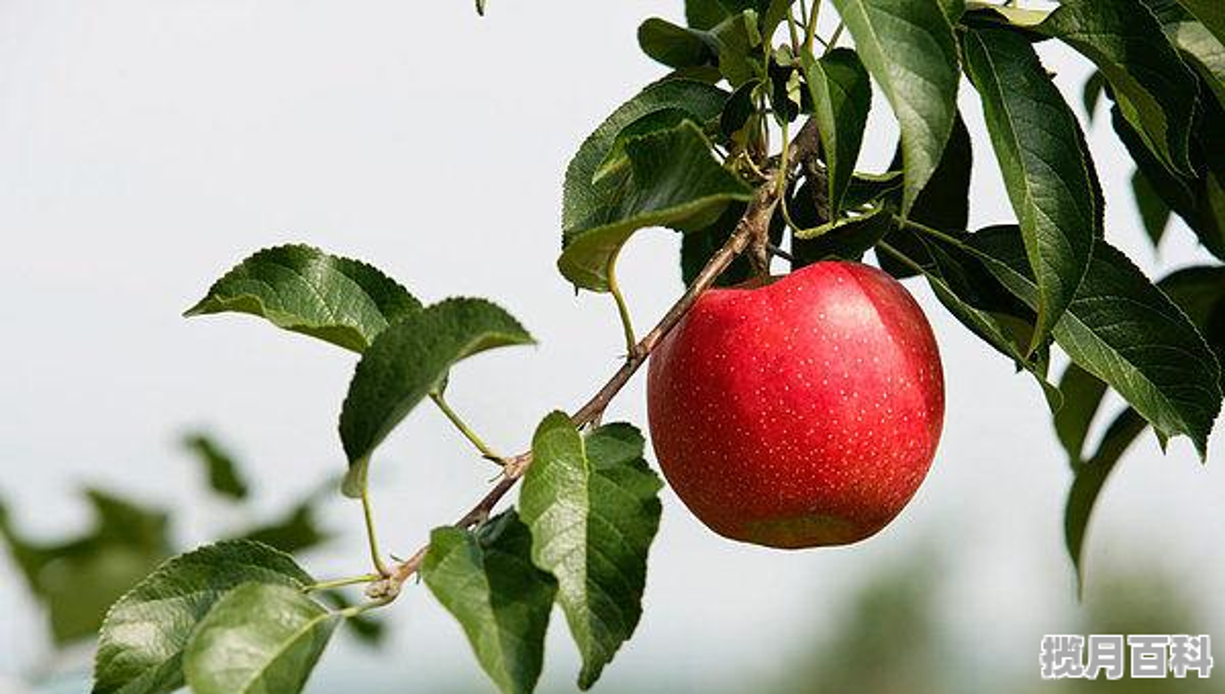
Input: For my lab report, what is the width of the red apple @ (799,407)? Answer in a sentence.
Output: The width of the red apple @ (799,407) is 7.8cm.
